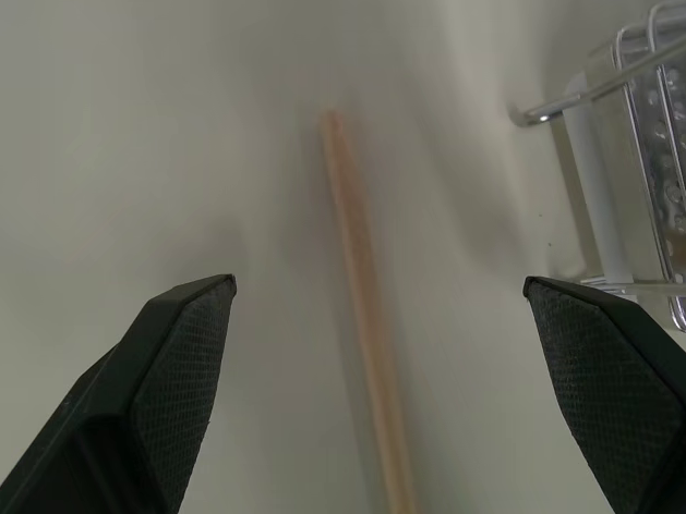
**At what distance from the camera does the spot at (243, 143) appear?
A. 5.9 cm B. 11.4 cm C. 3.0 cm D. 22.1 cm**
B. 11.4 cm

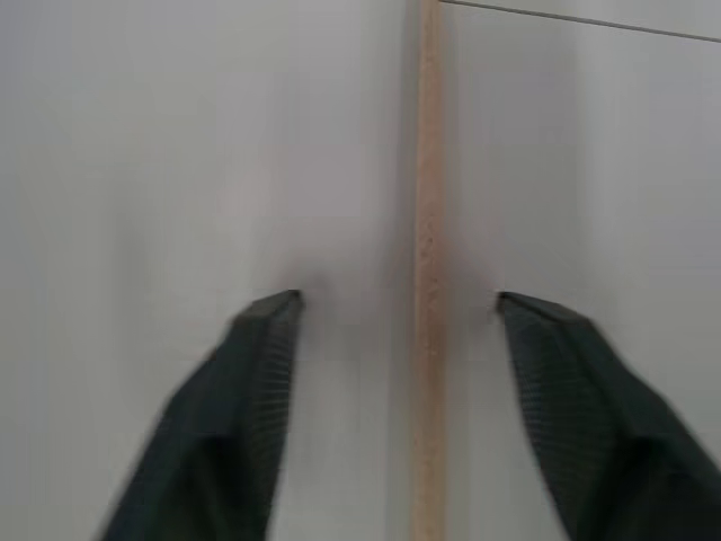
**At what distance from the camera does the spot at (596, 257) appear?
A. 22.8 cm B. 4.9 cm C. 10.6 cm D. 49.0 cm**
C. 10.6 cm

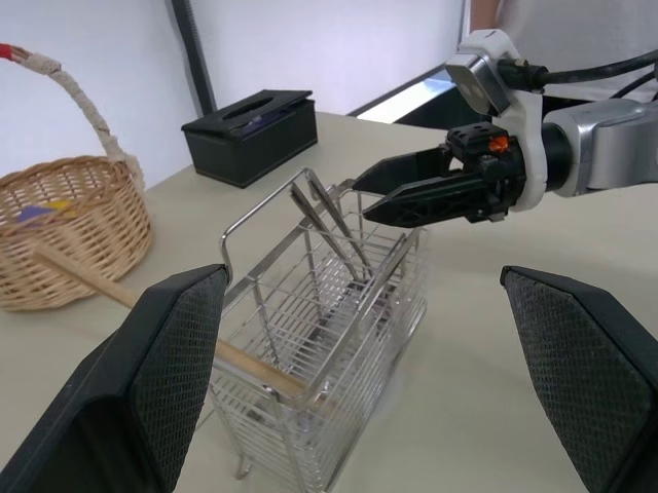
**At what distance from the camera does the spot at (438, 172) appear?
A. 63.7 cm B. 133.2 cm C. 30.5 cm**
C. 30.5 cm

